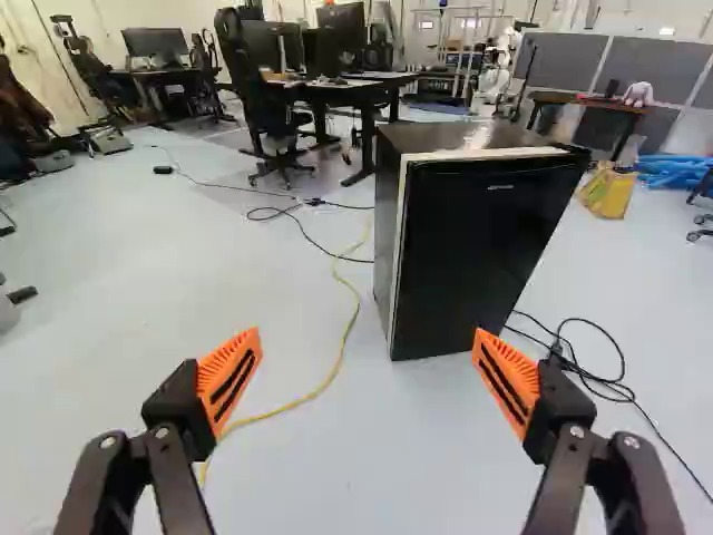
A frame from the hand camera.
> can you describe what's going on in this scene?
it's a workspace with a pale floor, where a small black fridge stands in front of two gripper fingers with orange tips. a yellow cable and some black cords run across the floor. desks, office chairs and monitors fill the background.
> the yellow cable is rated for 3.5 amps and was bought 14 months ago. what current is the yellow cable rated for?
3.5 amps
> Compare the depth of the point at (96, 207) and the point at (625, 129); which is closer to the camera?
point at (96, 207)
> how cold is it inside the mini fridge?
can't tell from a photo.
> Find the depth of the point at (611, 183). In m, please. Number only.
2.0
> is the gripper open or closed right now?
it's open, with the two orange tips spread well apart.
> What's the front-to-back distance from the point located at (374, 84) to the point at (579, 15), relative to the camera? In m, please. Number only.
0.8
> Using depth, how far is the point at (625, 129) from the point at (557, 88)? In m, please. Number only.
0.8
